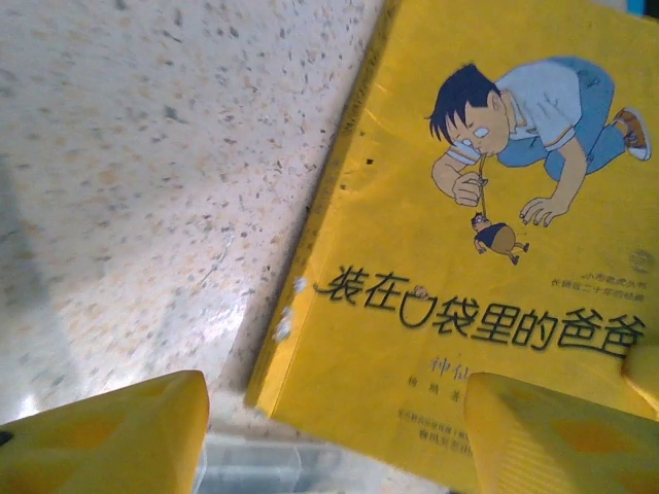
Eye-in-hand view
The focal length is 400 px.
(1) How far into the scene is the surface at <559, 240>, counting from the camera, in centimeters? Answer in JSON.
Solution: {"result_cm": 16.0}
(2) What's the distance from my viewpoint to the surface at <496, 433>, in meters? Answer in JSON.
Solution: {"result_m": 0.077}
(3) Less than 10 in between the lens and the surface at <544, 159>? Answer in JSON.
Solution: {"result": true}
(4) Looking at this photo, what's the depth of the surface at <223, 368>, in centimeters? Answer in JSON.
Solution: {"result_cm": 15.3}
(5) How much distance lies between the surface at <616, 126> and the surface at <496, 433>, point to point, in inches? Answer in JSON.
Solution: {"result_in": 6.0}
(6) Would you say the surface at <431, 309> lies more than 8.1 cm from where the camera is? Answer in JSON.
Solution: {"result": true}
